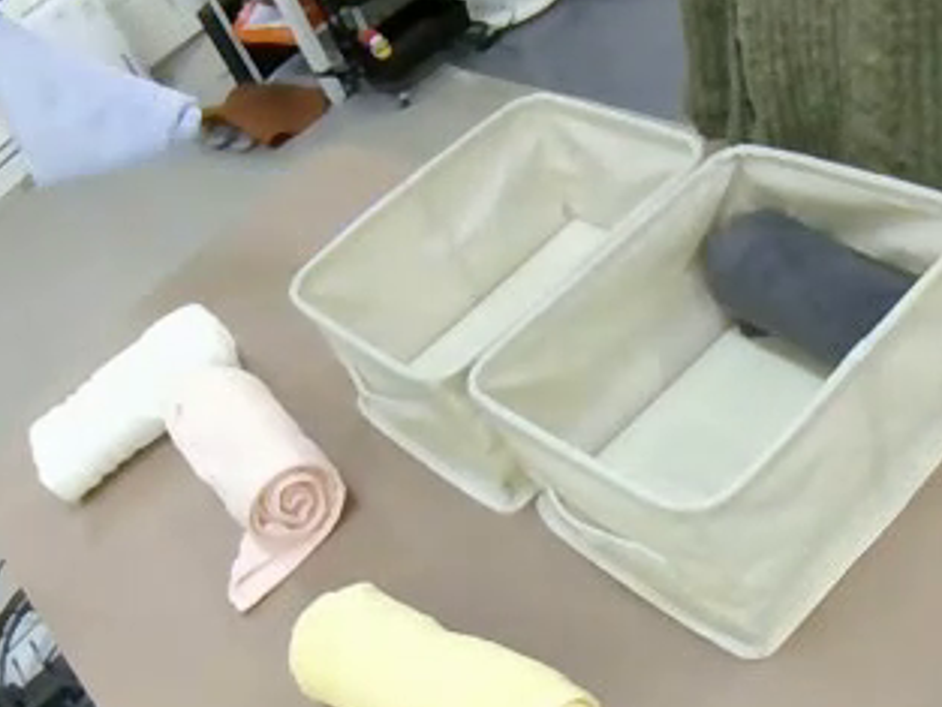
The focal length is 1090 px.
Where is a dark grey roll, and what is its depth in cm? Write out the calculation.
Location: (783, 281)
Edge pixels: (773, 336), (823, 233)
Span in the image = √((823 − 773)² + (336 − 233)²) = 114 px
Real span ≈ 8.0 cm
Distance from the camera = focal length × real span / span in the image = 1090 × 8.0 / 114 = 76.5 cm
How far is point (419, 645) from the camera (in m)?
0.643
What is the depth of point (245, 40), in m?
3.442
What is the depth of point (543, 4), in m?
3.264
